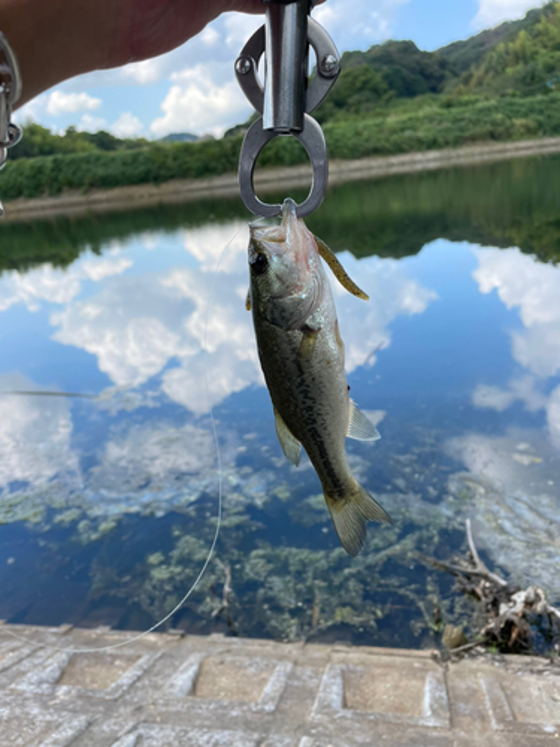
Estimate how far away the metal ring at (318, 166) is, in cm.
26.7
